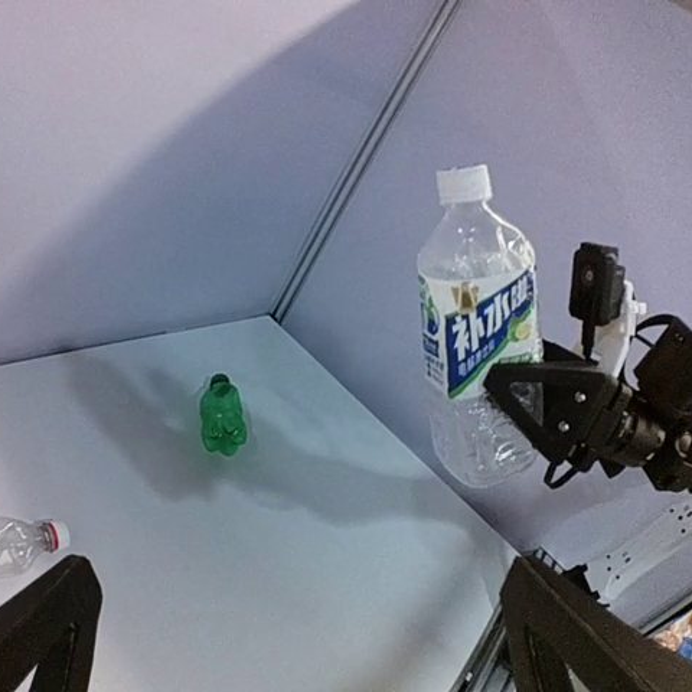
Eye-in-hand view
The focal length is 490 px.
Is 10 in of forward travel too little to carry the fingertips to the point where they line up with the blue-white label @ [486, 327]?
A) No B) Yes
A)
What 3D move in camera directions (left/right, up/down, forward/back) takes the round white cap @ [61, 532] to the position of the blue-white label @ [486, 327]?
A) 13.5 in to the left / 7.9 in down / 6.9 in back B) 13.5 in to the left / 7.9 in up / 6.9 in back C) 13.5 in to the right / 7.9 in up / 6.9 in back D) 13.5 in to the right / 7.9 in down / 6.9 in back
C)
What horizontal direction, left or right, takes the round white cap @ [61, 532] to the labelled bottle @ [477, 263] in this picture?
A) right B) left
A)
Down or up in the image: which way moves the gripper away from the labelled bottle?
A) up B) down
B)
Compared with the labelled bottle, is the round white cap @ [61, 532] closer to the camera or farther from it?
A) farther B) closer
A)
